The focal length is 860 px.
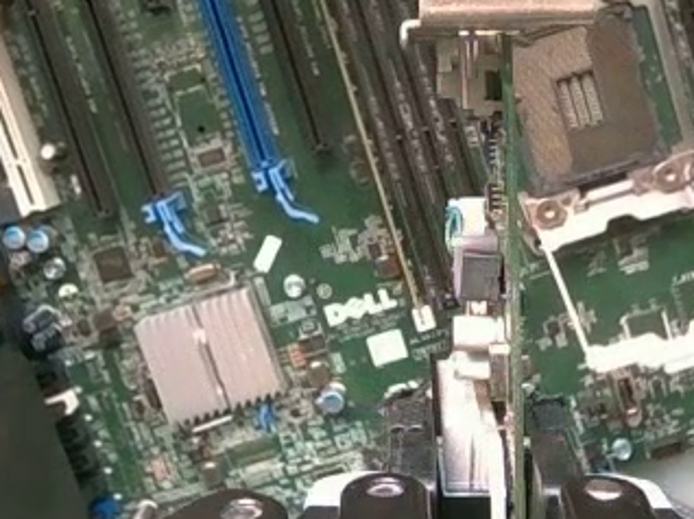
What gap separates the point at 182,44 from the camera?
30.9 centimetres

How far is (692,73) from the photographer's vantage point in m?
0.301

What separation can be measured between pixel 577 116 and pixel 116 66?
0.544 feet

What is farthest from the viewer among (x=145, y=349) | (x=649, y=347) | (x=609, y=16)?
(x=145, y=349)

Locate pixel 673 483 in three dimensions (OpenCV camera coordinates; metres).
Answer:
(0.130, 0.089, 0.340)

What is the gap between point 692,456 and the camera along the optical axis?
1.105 feet

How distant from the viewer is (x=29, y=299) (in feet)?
1.085

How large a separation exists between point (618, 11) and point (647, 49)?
1.7 cm

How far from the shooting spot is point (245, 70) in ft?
0.988

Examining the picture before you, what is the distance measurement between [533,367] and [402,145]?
0.326ft

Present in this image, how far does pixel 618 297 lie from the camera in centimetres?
32.1

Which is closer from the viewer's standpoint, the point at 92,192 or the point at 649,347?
the point at 649,347

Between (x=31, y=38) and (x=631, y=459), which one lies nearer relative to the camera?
(x=31, y=38)

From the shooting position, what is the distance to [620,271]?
1.045 feet

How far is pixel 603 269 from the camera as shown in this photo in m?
0.319

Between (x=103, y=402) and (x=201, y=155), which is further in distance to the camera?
(x=103, y=402)

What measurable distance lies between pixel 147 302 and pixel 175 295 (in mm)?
11

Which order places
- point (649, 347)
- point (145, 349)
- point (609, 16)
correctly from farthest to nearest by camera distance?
point (145, 349) > point (609, 16) > point (649, 347)

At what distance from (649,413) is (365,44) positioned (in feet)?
0.581

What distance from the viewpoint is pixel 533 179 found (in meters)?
0.309

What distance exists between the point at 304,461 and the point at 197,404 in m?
0.047

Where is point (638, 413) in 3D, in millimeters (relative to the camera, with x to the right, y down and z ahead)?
(109, 57, 319)

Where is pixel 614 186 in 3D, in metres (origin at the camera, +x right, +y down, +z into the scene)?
(0.098, -0.027, 0.307)
